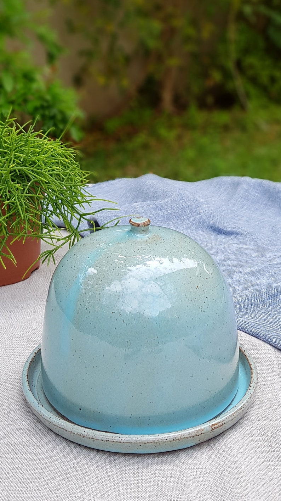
how wide the ceramic butter dish is?
0.160 meters
how far away is the ceramic base plate seen at (136, 441) from the ceramic butter dish seen at (139, 341)
0.069 meters
What distance separates the ceramic base plate from the camera?
0.543 meters
